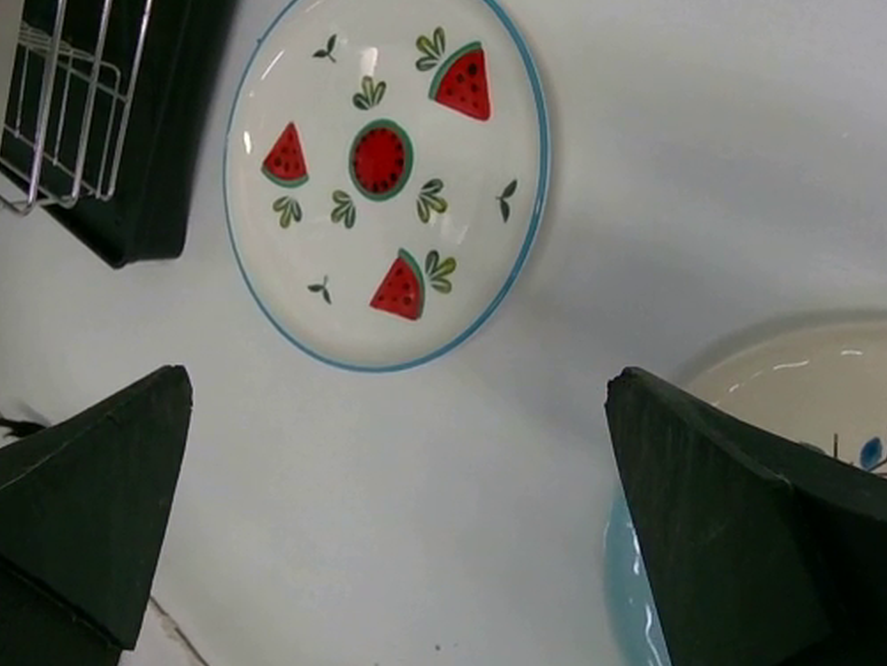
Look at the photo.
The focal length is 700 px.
Approach-axis distance from fingertips to the dish rack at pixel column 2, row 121, please. Measure in centimetres. Number only. Answer: 20.1
